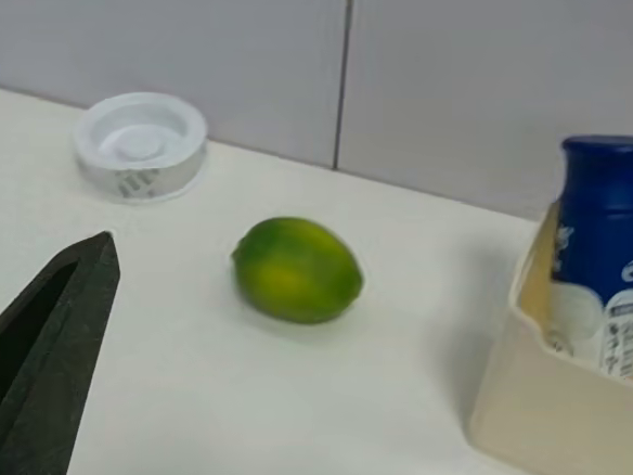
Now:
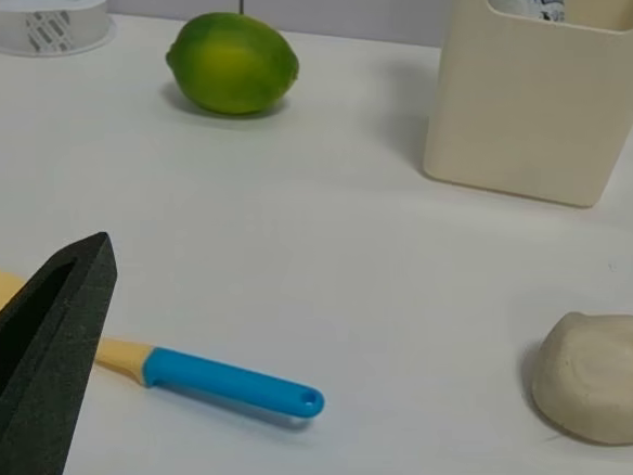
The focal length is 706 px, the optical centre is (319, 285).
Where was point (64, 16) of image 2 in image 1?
[153, 171]
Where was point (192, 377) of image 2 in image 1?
out of view
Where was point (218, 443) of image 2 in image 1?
out of view
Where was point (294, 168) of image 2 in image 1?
[335, 404]
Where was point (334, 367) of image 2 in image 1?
out of view
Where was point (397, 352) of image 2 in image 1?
out of view
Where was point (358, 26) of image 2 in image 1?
[453, 191]
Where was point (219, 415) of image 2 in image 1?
out of view
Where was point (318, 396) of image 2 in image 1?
out of view
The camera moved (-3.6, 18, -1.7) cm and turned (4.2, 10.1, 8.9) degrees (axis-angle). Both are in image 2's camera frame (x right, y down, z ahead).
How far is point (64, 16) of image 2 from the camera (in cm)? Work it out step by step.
Match in image 1: (153, 171)
Lens distortion: small
Without the rotation = (153, 171) rotated by (-4.2, -10.1, -8.9) degrees = (4, 257)
Disparity in y = 257 − 16 = 241 px
Pixels from centre = 257 − 285 = -28 px
Depth = (focal length × move down − pixels from centre × move ahead) / disparity = (706 × 18 − (-28) × (-1.7)) / 241 = (12708 − 47.6) / 241 = 12660.4 / 241 = 52.5 cm
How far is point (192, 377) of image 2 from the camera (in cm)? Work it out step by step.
Match in image 1: out of view, so can't triangulate
Depth by eye ≈ 28.7 cm
